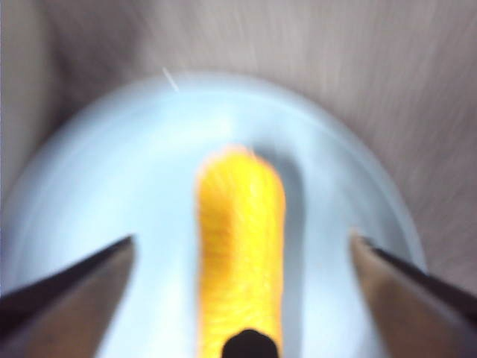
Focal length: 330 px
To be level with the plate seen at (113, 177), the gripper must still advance six centimetres.
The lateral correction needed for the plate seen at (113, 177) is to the left.
